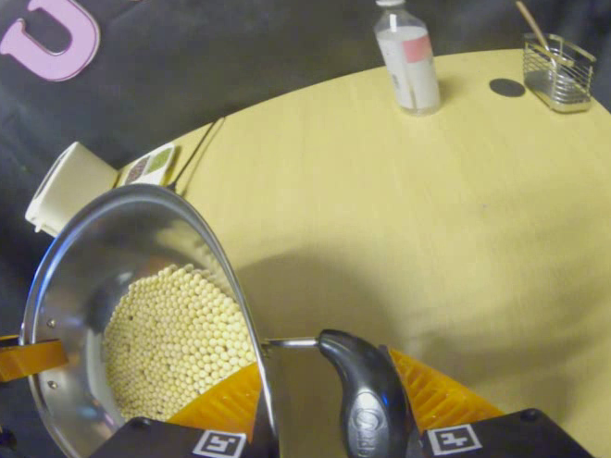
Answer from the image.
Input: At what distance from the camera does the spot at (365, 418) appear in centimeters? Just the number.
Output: 7.8
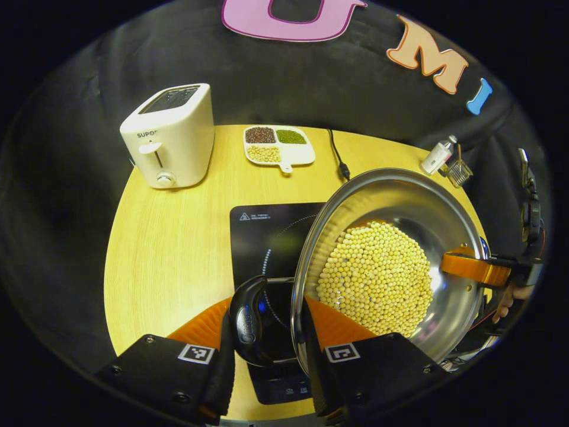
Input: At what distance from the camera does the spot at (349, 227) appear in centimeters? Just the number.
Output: 21.2
